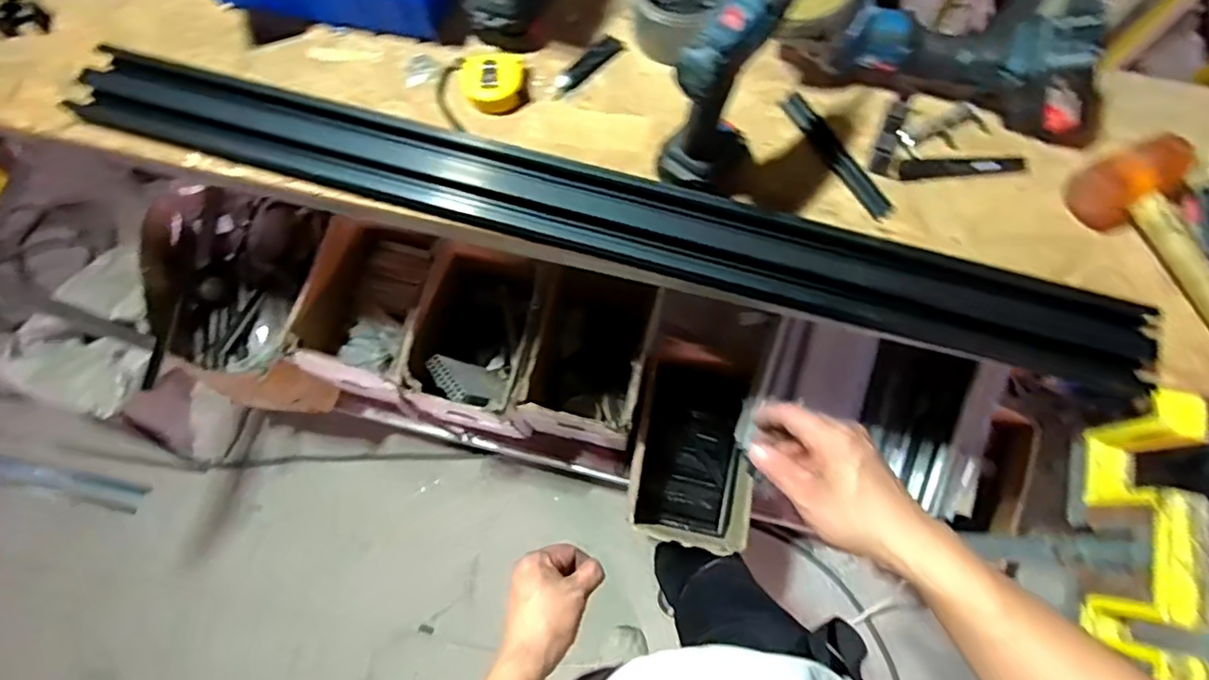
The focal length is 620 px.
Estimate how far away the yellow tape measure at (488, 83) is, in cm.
70.8
